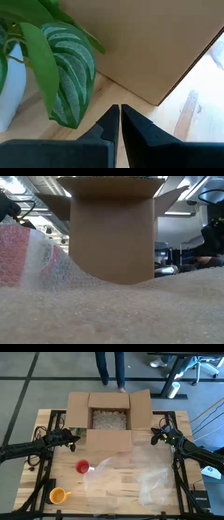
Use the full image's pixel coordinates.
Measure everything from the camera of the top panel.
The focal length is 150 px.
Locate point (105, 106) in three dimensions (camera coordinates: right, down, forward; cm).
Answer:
(-0.8, 2.6, 17.8)

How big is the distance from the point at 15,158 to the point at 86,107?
85 millimetres

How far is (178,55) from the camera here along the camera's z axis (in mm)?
149

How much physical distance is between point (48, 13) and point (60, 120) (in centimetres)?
7.5

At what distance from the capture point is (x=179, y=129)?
7.10 inches

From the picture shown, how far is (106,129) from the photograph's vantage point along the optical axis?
0.217 ft

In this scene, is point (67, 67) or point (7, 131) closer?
point (67, 67)

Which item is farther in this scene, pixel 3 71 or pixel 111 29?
pixel 111 29

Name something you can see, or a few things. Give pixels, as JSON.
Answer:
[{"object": "white pot", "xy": [0, 100]}]

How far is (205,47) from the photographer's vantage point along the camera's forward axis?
0.434 ft

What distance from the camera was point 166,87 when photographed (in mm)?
175

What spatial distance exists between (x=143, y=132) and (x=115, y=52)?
133 millimetres

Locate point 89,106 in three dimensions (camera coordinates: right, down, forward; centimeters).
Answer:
(-2.6, 2.6, 17.3)

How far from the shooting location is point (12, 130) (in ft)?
0.46

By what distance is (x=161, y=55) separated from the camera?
0.520ft

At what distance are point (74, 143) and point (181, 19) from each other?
136mm

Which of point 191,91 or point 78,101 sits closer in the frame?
point 78,101

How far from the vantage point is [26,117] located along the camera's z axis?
0.495 ft
